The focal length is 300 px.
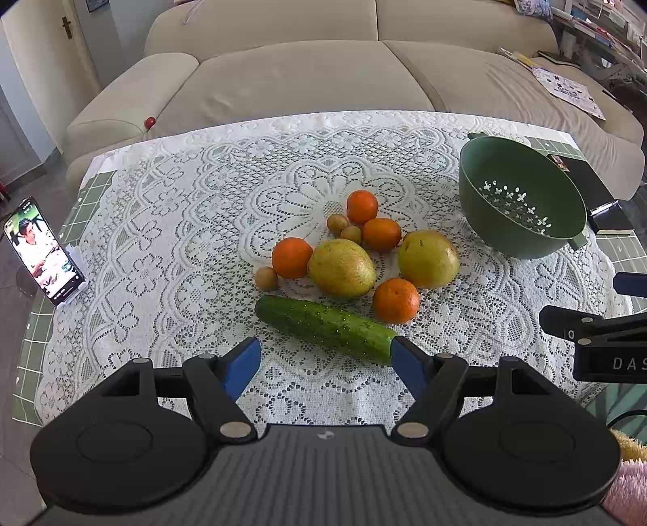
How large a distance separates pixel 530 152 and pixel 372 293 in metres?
0.33

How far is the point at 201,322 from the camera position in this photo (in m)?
0.32

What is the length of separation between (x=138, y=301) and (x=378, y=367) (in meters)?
0.31

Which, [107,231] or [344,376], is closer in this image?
[344,376]

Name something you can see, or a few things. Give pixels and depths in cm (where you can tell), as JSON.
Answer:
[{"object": "cucumber", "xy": [327, 329], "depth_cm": 27.3}, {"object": "empty green colander", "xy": [521, 198], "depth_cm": 39.8}, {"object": "stand", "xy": [77, 259]}]

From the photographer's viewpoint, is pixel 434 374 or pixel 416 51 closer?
pixel 434 374

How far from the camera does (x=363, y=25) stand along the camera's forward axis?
35.36 inches

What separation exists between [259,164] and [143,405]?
461 millimetres

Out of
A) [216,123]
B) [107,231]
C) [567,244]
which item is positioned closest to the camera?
[567,244]

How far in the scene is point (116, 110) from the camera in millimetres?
610

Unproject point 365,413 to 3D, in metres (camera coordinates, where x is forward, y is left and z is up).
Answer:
(0.261, -0.039, -0.136)

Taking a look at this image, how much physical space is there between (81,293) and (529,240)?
1.981 ft

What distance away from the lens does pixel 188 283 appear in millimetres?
348

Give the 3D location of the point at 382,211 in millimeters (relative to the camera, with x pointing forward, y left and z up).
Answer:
(397, -78, 80)

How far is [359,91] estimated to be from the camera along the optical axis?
62.1 centimetres

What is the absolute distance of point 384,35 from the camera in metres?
0.93

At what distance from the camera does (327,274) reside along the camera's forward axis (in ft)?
0.95

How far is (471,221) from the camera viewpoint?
13.38 inches
